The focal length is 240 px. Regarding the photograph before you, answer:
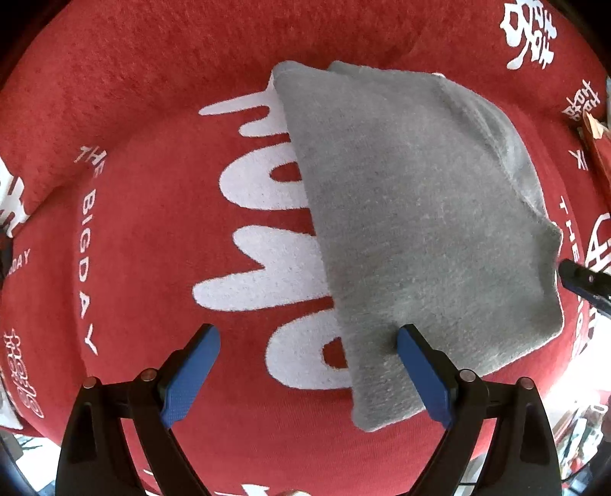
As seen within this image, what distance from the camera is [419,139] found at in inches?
5.36

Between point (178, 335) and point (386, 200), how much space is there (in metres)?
0.18

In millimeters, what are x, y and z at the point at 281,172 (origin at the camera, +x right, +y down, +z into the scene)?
(-21, -71, 185)

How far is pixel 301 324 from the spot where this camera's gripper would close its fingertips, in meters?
0.03

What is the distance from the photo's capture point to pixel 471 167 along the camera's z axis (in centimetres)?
13.2

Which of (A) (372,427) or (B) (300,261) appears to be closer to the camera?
(A) (372,427)

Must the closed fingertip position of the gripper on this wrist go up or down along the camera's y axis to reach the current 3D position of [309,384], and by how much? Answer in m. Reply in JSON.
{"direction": "down", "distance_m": 0.054}

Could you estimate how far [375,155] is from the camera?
0.14 meters

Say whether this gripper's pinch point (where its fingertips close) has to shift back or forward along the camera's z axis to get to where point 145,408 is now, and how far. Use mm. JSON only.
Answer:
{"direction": "back", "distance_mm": 81}

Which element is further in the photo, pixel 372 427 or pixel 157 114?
pixel 157 114

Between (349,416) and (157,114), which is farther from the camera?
(157,114)

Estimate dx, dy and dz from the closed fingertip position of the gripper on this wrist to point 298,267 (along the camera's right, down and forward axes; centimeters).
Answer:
(-0.5, -2.8, 3.7)

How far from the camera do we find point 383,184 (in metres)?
0.13

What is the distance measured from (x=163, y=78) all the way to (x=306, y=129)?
161 mm

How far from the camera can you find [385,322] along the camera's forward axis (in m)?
0.12

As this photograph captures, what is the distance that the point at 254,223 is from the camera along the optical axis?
177 mm

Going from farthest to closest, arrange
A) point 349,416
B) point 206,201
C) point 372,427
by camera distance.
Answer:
point 206,201 > point 349,416 > point 372,427

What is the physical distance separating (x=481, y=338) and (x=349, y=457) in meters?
0.14

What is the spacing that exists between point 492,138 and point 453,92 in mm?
64

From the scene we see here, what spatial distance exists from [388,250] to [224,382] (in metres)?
0.15

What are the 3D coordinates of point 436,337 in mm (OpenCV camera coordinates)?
(75, 46, 116)

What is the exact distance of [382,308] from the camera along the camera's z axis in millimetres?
123

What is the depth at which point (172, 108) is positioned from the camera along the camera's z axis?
189 millimetres

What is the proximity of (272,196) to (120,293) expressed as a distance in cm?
17.1

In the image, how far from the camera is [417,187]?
0.13 meters

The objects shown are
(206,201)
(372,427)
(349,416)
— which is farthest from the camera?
(206,201)

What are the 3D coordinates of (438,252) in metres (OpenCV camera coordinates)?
(0.077, -0.003, 0.122)
